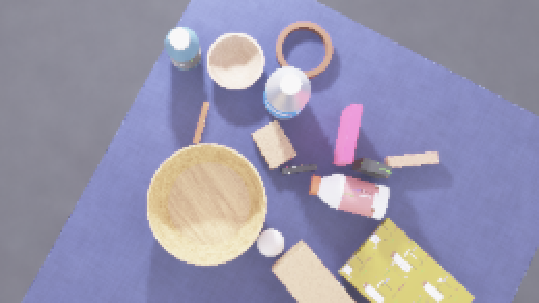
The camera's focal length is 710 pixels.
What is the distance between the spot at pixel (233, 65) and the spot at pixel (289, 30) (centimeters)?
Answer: approximately 11.2 cm
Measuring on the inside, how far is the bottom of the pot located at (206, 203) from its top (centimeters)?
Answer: approximately 7.7 cm
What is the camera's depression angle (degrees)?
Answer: approximately 86°
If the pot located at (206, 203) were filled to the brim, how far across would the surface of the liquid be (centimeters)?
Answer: approximately 18.0 cm
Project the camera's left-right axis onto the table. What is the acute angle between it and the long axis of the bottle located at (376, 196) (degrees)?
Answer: approximately 14°
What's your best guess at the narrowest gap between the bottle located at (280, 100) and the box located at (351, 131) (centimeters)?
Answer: approximately 6.6 cm
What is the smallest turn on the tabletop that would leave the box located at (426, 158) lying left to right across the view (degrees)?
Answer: approximately 6°
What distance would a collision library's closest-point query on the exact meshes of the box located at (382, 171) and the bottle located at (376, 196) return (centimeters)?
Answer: approximately 1.1 cm
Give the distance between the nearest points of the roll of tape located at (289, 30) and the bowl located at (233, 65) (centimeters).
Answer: approximately 2.8 cm
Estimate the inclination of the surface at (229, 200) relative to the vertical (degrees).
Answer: approximately 90°
